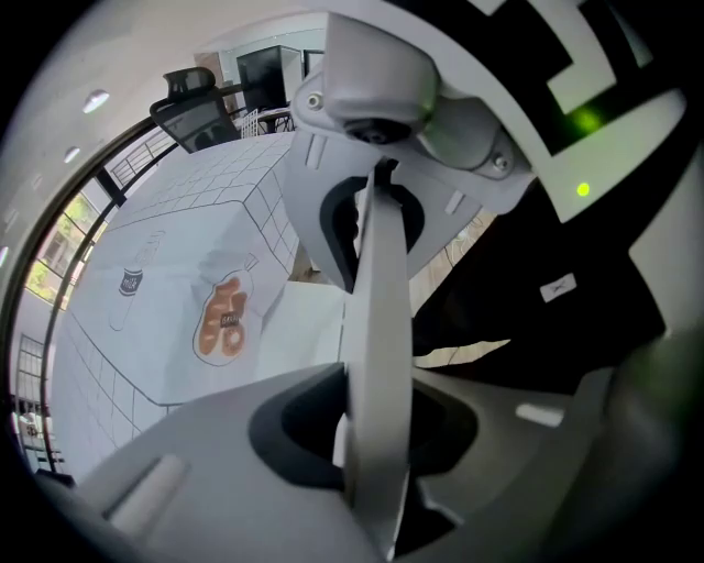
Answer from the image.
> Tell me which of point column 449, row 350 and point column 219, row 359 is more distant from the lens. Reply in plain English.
Given point column 449, row 350 and point column 219, row 359, the farther one from the lens is point column 449, row 350.
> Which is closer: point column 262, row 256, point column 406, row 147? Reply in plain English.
Looking at point column 262, row 256 and point column 406, row 147, the camera sits closer to point column 406, row 147.
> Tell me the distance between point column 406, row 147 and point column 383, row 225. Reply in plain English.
Measured in 3D, the distance from point column 406, row 147 to point column 383, row 225 is 0.052 m.
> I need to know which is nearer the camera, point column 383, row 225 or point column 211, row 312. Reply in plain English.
Of point column 383, row 225 and point column 211, row 312, the lower depth value goes to point column 383, row 225.
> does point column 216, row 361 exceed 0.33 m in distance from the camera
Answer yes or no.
no
